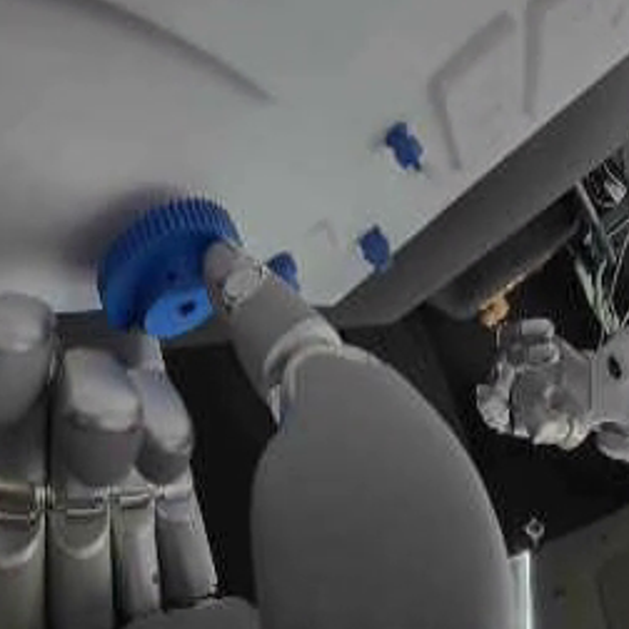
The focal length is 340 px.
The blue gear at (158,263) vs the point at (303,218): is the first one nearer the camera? yes
